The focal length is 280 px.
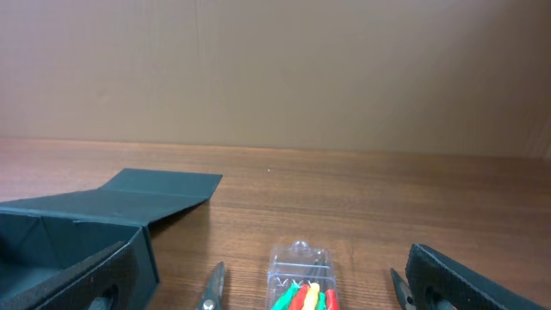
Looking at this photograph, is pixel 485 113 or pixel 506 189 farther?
pixel 485 113

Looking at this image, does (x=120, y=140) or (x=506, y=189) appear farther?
(x=120, y=140)

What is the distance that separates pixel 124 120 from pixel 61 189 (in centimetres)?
22.4

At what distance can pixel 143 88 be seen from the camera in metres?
0.618

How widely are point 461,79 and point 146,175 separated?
2.111 feet

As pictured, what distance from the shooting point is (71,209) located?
0.306 meters

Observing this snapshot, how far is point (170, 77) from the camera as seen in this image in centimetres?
60.3

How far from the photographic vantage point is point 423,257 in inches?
3.40

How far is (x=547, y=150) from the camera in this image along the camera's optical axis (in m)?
0.595

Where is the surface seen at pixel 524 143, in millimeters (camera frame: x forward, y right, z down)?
(593, 540, -23)

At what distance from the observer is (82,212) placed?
0.985ft

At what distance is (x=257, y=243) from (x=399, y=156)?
399mm

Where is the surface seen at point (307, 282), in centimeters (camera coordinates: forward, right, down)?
(29.5, 3.7, 13.6)

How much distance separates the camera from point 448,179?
20.53 inches

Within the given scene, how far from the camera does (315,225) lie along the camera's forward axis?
0.402 metres

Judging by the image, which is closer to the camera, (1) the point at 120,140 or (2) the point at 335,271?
(2) the point at 335,271

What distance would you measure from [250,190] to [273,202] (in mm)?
53

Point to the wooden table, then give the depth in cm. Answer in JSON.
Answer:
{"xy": [288, 194], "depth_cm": 47.5}
